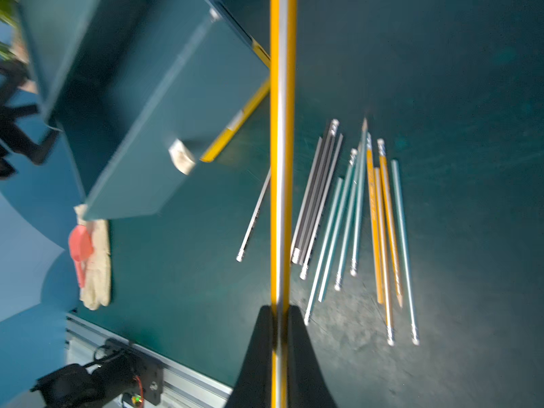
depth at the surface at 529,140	22cm
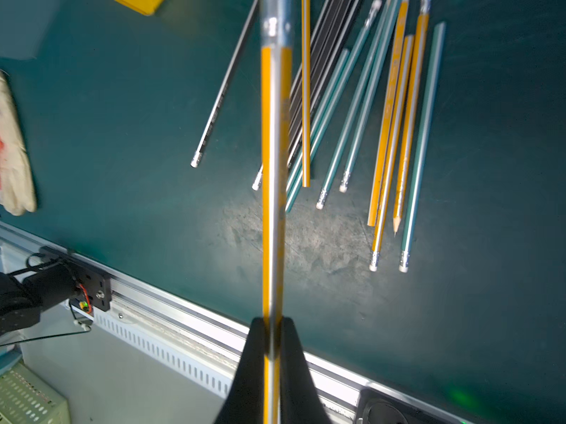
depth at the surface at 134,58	28cm
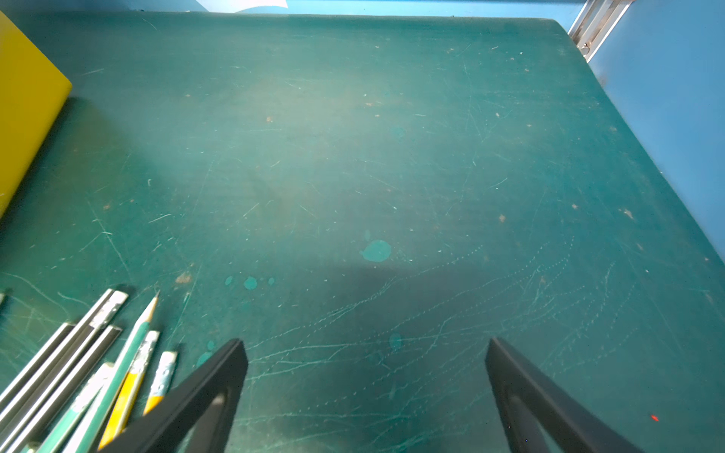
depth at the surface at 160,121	24cm
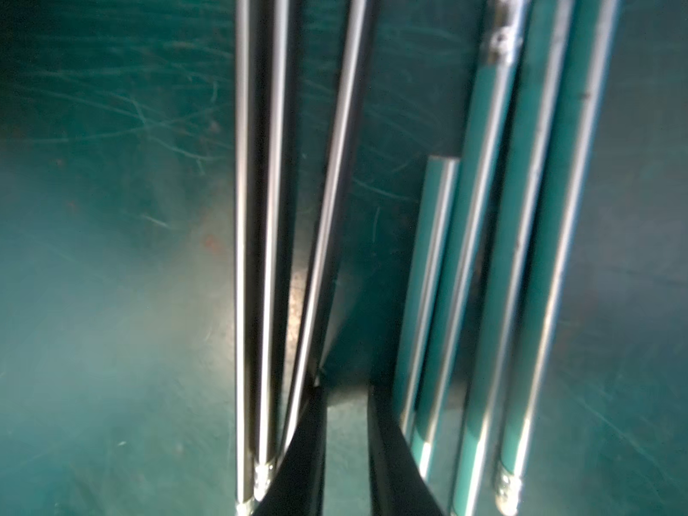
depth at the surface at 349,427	10cm
